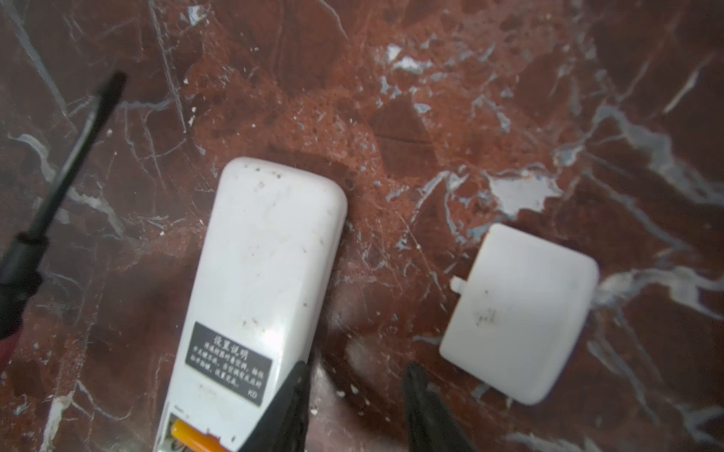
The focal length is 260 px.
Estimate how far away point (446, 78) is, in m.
0.10
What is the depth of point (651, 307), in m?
0.08
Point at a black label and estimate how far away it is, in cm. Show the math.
Position in the image: (232, 364)
Edge pixels: (218, 383), (238, 343)
Size in pixels = √((238 − 218)² + (383 − 343)²) = 45 px
True size ≈ 1.7 cm
Depth = focal length × true size ÷ size in pixels = 260 × 1.7 ÷ 45 = 9.8 cm
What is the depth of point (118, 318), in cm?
13.9
